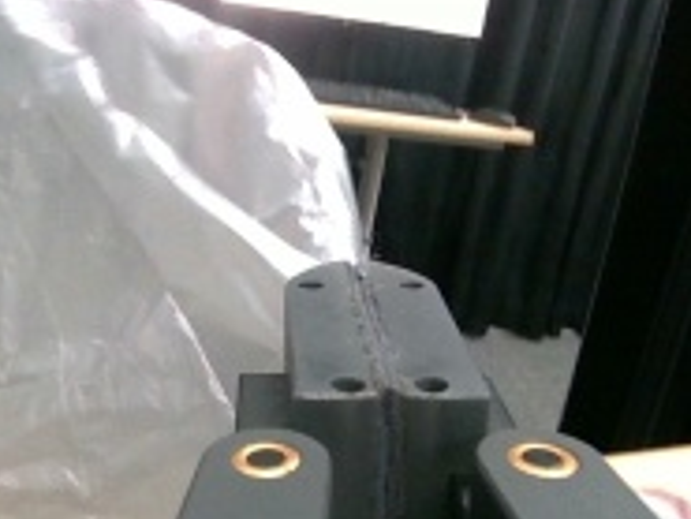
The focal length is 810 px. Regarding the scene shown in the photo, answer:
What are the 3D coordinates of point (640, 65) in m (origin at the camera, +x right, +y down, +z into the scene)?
(0.833, -0.552, 2.411)

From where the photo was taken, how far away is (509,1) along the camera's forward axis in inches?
86.62

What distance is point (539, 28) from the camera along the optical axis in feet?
7.57

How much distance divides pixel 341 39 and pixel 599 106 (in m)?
0.90

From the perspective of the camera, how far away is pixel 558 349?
2561 mm

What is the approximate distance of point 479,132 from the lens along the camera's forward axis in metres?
1.57

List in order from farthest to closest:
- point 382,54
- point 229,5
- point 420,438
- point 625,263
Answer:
point 382,54 > point 229,5 > point 625,263 > point 420,438

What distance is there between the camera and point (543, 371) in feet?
7.85

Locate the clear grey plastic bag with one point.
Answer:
(46, 330)

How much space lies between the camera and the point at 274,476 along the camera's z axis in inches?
2.77

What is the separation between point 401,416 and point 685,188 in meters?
1.51

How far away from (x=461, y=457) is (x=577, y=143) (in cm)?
252.2

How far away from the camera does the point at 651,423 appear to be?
1544 mm

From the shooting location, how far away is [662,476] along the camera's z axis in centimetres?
59.8

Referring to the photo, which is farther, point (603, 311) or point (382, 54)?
point (382, 54)

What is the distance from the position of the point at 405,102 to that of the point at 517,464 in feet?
5.37

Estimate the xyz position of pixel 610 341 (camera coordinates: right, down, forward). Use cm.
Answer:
(47.7, 15.1, 151.6)

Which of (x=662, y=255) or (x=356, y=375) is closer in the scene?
(x=356, y=375)
